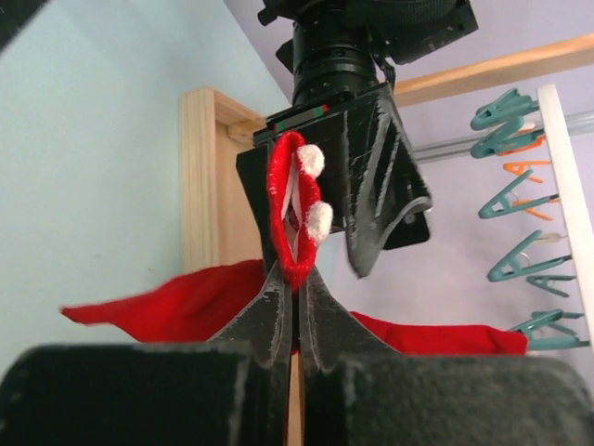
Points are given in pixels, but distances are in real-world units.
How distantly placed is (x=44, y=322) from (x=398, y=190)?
0.339m

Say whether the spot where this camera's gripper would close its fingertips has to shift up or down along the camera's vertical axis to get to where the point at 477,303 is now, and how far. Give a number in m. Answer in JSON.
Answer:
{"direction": "down", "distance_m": 0.130}

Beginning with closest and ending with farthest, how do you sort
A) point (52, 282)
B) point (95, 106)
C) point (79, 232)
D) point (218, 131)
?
point (52, 282) < point (79, 232) < point (95, 106) < point (218, 131)

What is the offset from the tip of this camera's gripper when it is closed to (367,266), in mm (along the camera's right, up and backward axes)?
(30, -1, -18)

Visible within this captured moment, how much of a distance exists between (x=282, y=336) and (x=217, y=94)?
51.8cm

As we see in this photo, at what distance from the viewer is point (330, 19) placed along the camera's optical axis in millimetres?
259

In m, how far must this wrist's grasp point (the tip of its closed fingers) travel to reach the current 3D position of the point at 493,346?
0.247

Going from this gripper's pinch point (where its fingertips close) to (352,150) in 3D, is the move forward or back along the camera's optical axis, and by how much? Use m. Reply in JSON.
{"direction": "forward", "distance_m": 0.033}

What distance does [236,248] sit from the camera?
0.616 metres

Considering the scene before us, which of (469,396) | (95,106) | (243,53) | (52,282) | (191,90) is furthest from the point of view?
(243,53)

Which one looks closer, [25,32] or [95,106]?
[25,32]

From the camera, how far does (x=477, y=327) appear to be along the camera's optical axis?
1.072 ft

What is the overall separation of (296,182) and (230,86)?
22.79 inches

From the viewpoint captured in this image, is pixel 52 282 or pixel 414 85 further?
pixel 414 85

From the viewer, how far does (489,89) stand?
800mm

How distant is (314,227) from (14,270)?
1.125 feet

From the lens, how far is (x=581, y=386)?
0.032 meters

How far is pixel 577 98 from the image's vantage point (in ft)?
2.600

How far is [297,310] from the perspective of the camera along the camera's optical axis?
0.099 meters

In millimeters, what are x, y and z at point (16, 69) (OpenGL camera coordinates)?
(-263, 144, -372)

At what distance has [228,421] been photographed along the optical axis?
0.031m

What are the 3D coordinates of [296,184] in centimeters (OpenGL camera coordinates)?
(0.0, 1.3, -13.5)

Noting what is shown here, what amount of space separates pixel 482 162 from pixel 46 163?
83.2 cm

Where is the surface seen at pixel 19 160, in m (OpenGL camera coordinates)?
(-0.254, 0.057, -0.364)

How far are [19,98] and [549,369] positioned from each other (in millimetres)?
458

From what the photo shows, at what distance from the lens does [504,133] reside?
38.2 centimetres

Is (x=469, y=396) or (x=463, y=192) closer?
(x=469, y=396)
